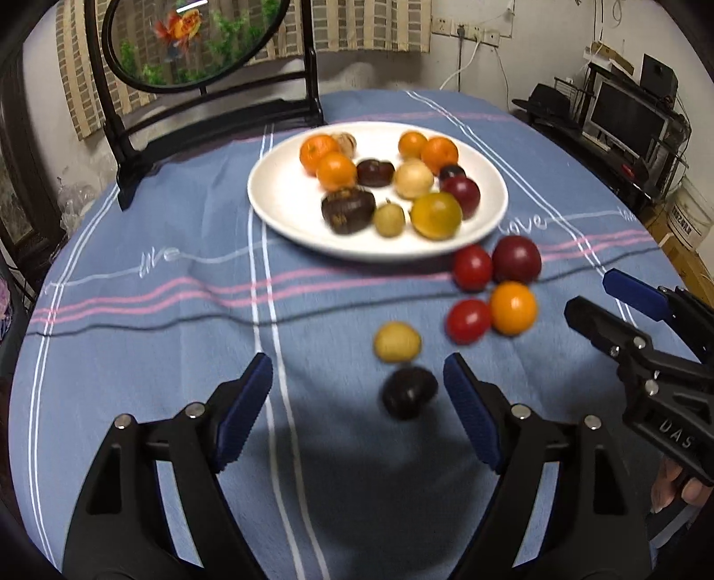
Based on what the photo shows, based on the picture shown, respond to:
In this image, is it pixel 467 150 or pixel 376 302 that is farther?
pixel 467 150

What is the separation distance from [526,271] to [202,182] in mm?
369

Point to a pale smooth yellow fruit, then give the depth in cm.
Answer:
[413, 179], 23.2 cm

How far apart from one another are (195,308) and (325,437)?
0.128 m

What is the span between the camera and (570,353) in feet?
0.503

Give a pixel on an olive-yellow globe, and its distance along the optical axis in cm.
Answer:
(435, 215), 19.6 cm

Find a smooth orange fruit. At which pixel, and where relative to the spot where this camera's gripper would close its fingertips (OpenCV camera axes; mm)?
(513, 307), offset (100, -20, 23)

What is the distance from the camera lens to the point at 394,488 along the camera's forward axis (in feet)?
0.378

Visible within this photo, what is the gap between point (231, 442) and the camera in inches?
2.65

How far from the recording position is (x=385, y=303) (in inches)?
7.39

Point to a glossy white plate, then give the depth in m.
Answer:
[286, 210], 0.242 m

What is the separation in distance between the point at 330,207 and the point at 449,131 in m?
0.280

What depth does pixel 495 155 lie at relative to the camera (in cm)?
31.9

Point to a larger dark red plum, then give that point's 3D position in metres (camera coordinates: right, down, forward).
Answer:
(516, 259), at (0.114, -0.017, 0.173)

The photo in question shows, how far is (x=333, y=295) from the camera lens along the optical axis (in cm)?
19.1

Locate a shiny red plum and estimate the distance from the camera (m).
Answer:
(462, 191), 0.212 m

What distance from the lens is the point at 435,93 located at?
1.624ft

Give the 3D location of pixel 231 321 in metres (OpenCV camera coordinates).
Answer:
(-0.086, 0.026, 0.174)

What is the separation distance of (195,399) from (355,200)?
0.614ft

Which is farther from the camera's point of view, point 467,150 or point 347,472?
point 467,150

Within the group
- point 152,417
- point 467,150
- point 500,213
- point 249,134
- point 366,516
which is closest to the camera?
point 366,516

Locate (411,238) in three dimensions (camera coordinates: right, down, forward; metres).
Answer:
(0.044, -0.037, 0.219)

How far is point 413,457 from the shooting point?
0.126 meters
